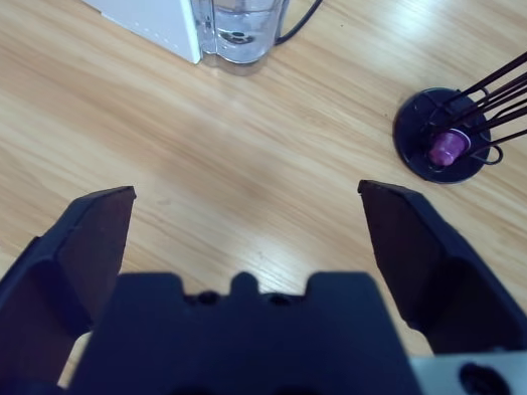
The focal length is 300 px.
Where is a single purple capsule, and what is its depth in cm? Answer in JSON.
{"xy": [446, 144], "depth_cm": 29.7}
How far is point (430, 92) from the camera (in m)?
0.34
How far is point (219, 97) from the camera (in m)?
0.34
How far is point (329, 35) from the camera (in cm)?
34.9
